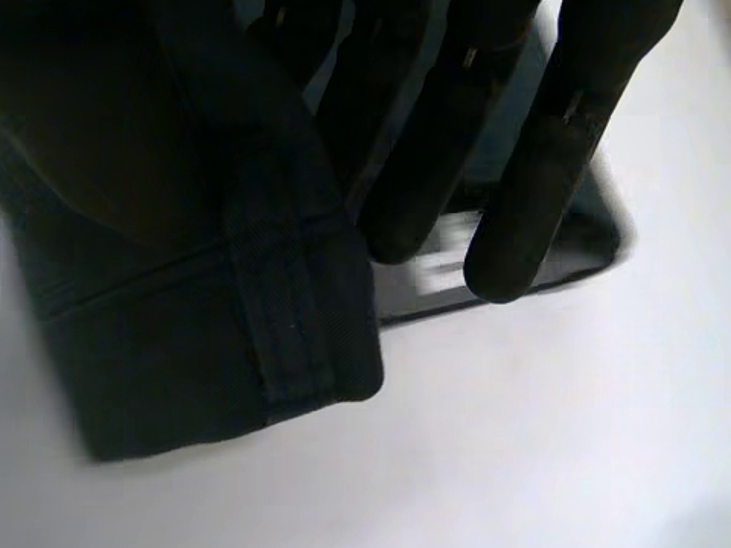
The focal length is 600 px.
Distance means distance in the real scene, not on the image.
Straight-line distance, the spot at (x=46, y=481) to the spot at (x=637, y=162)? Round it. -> 48 cm
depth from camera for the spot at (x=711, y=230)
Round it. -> 53 cm
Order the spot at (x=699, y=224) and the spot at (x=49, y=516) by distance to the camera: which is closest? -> the spot at (x=49, y=516)
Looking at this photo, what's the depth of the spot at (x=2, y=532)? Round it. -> 19 cm
